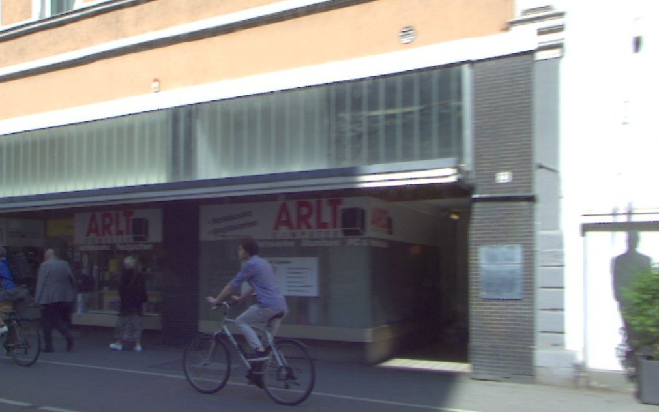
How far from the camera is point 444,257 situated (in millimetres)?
14381

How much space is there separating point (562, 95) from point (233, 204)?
204 inches

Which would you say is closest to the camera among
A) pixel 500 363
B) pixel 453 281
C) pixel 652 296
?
pixel 652 296

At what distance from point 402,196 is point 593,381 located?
11.3 ft

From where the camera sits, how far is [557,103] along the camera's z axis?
9.23 metres

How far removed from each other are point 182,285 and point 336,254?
116 inches

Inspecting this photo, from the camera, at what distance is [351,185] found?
908 centimetres

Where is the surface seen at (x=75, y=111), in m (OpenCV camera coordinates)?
(-5.08, -1.85, 12.36)

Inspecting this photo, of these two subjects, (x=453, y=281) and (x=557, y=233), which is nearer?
(x=557, y=233)

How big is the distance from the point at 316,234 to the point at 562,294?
3.59 m

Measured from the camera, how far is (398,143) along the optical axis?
32.8 feet

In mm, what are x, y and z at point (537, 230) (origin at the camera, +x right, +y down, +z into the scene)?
(2708, 332, 9034)

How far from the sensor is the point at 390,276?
10750mm

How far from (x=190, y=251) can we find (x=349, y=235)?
9.78ft

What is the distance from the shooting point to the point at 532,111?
924cm

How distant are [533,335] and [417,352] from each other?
3.56 metres

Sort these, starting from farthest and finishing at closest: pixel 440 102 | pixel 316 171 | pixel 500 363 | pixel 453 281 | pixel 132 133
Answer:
pixel 453 281
pixel 132 133
pixel 316 171
pixel 440 102
pixel 500 363

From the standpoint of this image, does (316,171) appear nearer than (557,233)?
No

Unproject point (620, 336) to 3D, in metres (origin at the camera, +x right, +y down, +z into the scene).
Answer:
(3.65, 1.62, 8.76)

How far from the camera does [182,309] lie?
11098 millimetres

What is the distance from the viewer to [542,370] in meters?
8.83

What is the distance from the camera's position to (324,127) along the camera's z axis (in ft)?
37.0

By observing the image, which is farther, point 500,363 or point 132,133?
point 132,133
